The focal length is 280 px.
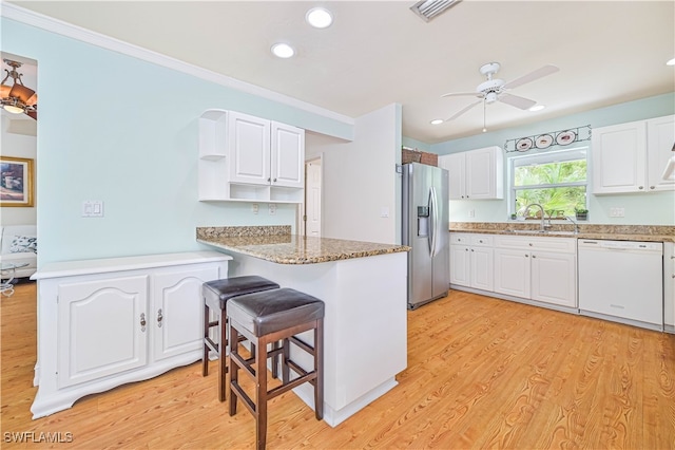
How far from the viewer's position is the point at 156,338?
1927 mm

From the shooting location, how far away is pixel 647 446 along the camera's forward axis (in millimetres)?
1368

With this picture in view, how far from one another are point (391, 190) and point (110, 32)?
9.24 feet

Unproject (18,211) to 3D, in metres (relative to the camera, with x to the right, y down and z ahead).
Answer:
(-5.13, -0.21, 4.51)

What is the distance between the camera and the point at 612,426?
4.94 feet

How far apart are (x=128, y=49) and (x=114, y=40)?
86 mm

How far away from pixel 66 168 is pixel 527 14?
3263 mm

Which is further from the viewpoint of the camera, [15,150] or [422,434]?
[15,150]

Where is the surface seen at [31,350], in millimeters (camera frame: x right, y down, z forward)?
(-2450, 999, 2244)

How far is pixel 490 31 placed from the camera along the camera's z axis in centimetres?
199

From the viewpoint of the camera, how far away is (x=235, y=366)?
155 centimetres

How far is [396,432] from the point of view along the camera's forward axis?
1469mm

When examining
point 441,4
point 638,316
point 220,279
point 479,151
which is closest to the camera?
point 441,4

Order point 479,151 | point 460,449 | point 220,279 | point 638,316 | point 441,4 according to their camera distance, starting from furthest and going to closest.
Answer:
1. point 479,151
2. point 638,316
3. point 220,279
4. point 441,4
5. point 460,449

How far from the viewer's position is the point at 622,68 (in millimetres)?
2525

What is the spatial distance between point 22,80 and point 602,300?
643cm

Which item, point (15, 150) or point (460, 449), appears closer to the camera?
point (460, 449)

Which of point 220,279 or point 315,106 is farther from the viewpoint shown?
point 315,106

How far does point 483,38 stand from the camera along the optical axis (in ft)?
6.82

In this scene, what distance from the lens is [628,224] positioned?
3.31m

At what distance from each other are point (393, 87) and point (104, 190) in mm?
2695

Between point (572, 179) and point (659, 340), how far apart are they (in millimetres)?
2114

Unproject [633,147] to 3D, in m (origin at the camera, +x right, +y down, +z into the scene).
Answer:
(3.19, -0.84, 3.03)
